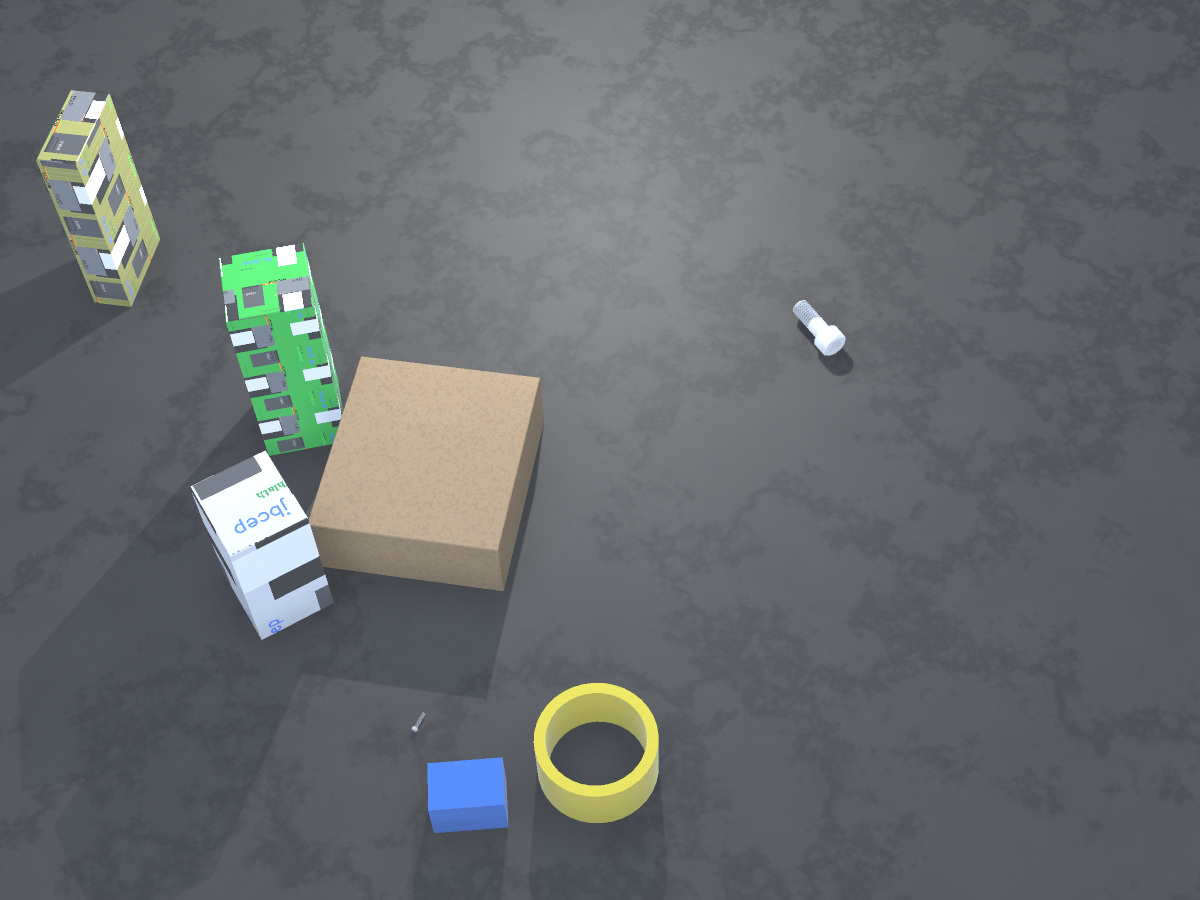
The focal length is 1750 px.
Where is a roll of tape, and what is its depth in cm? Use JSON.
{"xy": [589, 710], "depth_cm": 134.9}
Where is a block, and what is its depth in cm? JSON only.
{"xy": [467, 795], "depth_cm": 128.9}
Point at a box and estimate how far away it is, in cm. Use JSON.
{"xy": [99, 197], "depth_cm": 152.9}
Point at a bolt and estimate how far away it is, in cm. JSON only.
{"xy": [820, 329], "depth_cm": 156.2}
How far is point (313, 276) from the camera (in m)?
1.643
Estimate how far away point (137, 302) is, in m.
1.631
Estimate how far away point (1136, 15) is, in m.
1.816
